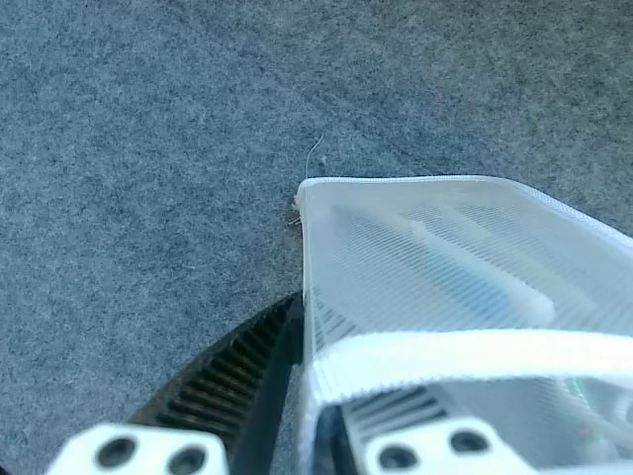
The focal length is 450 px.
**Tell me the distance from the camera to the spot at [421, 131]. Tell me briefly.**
Approximately 28.3 centimetres.

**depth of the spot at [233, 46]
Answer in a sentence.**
The depth is 30.4 centimetres.

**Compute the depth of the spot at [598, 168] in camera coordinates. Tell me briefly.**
26.9 centimetres.

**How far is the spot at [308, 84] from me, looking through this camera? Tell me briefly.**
29.5 centimetres from the camera.

